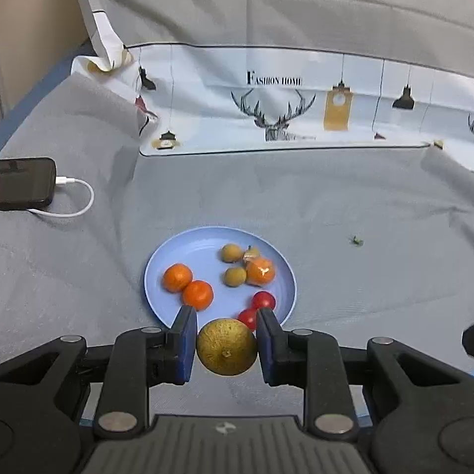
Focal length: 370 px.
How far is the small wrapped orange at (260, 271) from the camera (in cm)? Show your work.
Physical span ≈ 4.0 cm
Endpoints: (246, 268), (275, 275)
Span in pixels = √((275 - 246)² + (275 - 268)²) = 30 px
Distance from the camera = focal length × physical span / span in pixels = 370 × 4.0 / 30 = 49.3 cm
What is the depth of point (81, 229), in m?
0.41
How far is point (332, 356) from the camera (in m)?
0.09
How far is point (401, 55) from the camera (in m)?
0.70
